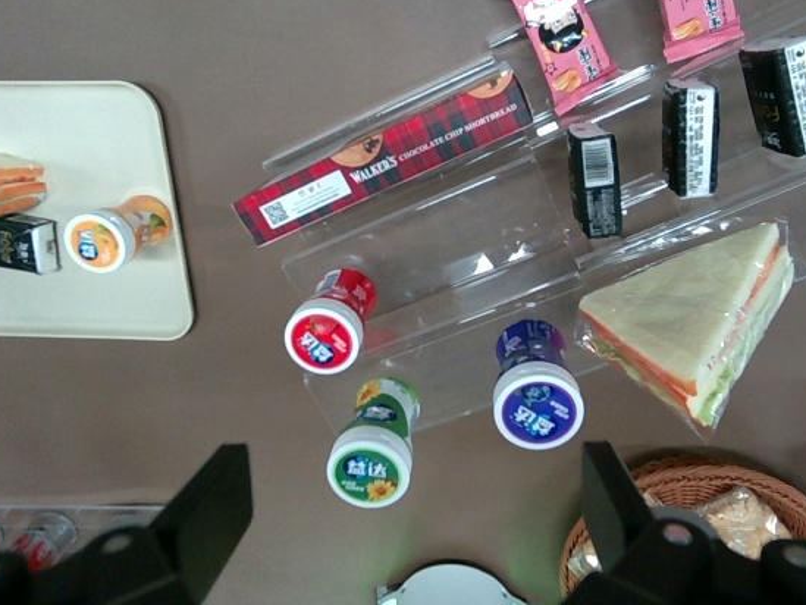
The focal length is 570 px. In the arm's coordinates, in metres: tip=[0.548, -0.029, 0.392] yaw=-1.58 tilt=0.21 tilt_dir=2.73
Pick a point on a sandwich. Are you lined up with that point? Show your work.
Sandwich: at (683, 322)
Where the gripper would land: (482, 178)
Error right in the picture ≈ 0.126 m
Error up in the picture ≈ -0.046 m
Picture right, in the arm's axes = (cos(yaw), sin(yaw)) = (cos(-1.58), sin(-1.58)) = (-0.009, -1.000)
Picture up, in the arm's axes = (-sin(yaw), cos(yaw)) = (1.000, -0.009)
Move = error right * picture right + error up * picture up = 0.126 * (-0.009, -1.000) + (-0.046) * (1.000, -0.009) = (-0.047, -0.126) m
Goal = tip + move = (0.548, -0.029) + (-0.047, -0.126) = (0.501, -0.155) m
Distance to move = sqrt((-0.047)^2 + (-0.126)^2) = 0.134 m
Lined up (within 0.02 m)? 0.134 >= 0.02, so no
